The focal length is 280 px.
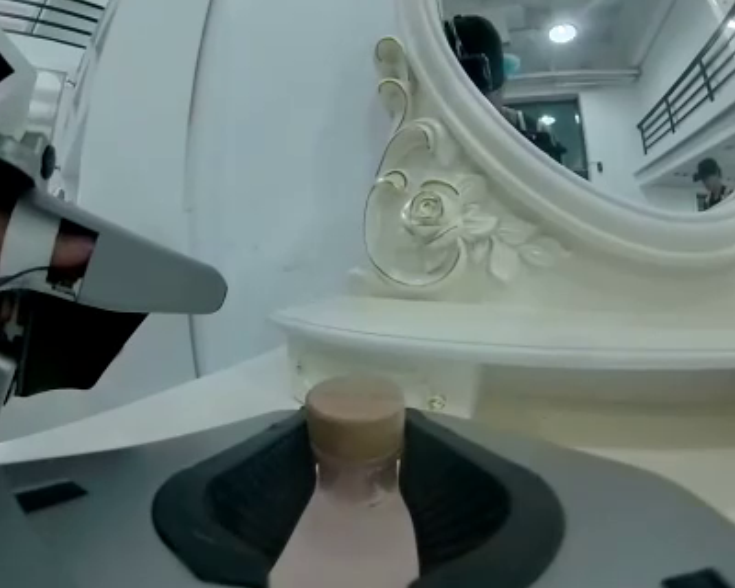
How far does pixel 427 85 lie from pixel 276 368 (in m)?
0.383

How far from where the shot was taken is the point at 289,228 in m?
0.422

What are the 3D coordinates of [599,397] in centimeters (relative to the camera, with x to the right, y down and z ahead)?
(20.2, 9.4, 19.8)

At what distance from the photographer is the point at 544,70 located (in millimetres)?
224

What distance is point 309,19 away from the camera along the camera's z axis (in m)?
0.348

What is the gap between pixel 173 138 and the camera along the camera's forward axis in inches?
20.15

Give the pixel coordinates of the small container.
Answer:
[339,576]

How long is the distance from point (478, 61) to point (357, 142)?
0.183 metres

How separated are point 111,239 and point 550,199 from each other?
0.979 feet

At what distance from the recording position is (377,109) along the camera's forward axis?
1.066ft

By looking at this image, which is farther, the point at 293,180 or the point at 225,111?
the point at 225,111

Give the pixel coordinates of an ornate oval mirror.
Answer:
(610, 43)

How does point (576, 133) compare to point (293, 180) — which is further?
point (293, 180)

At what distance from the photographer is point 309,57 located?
0.361 meters

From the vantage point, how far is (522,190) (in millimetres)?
228

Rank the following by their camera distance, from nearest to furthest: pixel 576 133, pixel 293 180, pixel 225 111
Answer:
pixel 576 133 → pixel 293 180 → pixel 225 111

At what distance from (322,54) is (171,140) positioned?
422mm

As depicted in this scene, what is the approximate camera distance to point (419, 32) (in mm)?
236

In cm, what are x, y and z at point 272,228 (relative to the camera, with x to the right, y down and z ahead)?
(-15.8, -10.8, 44.1)
